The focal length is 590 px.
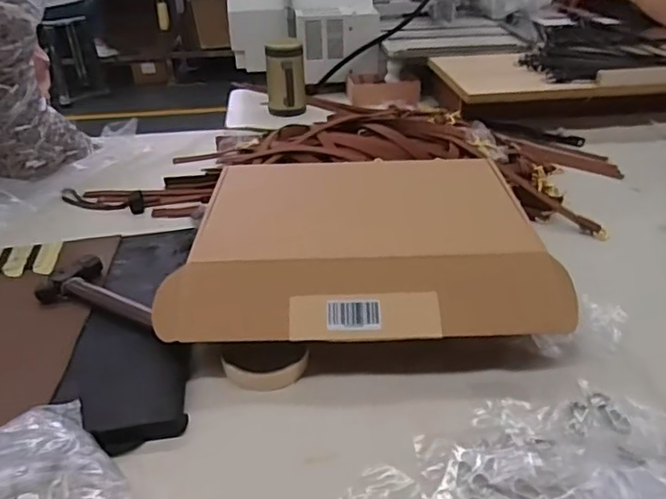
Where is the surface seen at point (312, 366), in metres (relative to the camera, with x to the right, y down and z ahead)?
(-0.020, 0.113, 0.570)

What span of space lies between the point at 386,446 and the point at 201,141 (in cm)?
77.6

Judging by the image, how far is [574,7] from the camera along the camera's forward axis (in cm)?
175.7

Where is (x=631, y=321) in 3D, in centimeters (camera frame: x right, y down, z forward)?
(30.9, 7.5, 61.3)

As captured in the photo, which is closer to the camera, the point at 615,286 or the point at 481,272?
the point at 481,272

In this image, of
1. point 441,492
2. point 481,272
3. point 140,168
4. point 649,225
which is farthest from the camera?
point 140,168

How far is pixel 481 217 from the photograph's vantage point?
2.121ft

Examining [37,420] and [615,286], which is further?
[615,286]

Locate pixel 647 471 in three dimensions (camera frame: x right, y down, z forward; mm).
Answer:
(231, 163, 434)

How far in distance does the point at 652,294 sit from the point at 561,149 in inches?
19.67

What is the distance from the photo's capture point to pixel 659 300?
649 millimetres

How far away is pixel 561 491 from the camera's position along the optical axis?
0.434m

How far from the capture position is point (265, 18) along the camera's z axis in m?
1.469

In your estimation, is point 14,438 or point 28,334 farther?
point 28,334

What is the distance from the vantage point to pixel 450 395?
52.3 centimetres

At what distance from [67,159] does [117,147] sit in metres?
0.088

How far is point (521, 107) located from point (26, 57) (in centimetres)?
91.6

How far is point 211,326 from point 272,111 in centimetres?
89.6

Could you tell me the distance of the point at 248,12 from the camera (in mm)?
1456

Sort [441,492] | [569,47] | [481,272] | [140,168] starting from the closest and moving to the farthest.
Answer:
[441,492]
[481,272]
[140,168]
[569,47]

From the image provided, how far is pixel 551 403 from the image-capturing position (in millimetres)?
527

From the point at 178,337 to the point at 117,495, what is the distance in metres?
0.159

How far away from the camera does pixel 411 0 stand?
1814 millimetres
